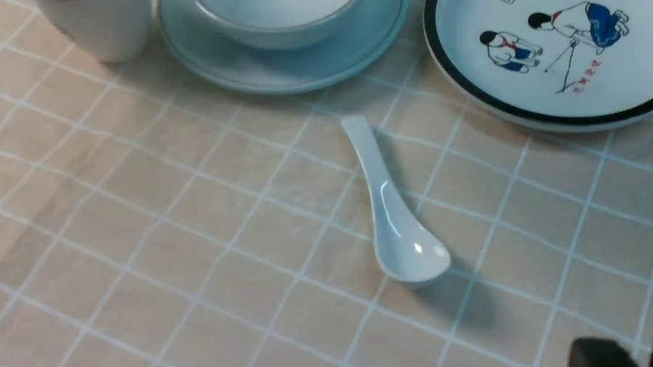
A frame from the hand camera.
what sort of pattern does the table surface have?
it has a grid of pale lines over a beige background.
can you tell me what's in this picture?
a white spoon lies on a beige surface with a white grid pattern, with a bowl on a plate, a pale cup-like object and a black-rimmed plate with drawings along the top.
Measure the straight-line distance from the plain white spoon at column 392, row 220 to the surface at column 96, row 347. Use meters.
roughly 0.186 meters
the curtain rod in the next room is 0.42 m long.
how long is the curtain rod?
0.42 m
